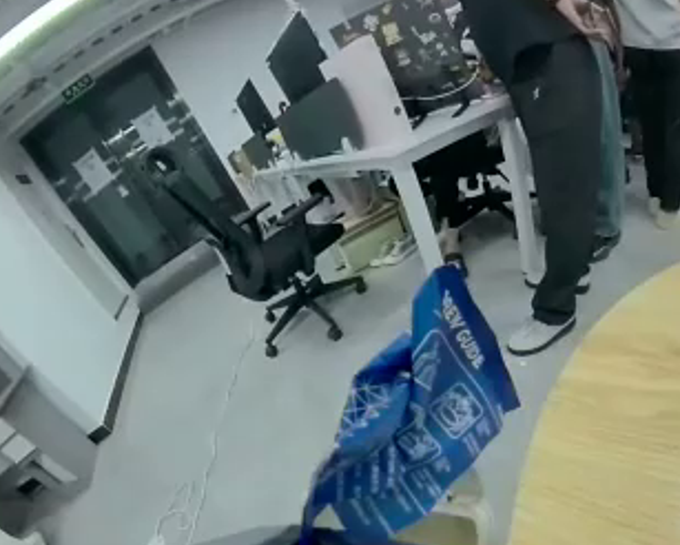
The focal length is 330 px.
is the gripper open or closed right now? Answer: I can't tell, because the gripper's jaws aren't clearly visible in this view.
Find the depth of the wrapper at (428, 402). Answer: Maybe 10 cm.
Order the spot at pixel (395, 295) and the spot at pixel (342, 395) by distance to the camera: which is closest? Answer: Closer: the spot at pixel (342, 395)
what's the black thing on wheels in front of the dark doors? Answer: It's an office chair.
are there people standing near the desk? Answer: Yes, at the upper right.
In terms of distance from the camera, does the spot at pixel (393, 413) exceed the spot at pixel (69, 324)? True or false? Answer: false
